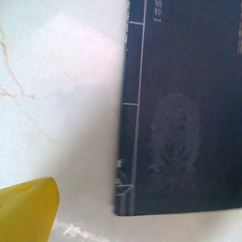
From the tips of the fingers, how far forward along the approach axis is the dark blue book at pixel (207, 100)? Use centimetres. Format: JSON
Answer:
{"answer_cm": 6.7}
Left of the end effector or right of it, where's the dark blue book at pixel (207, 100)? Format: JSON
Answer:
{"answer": "right"}
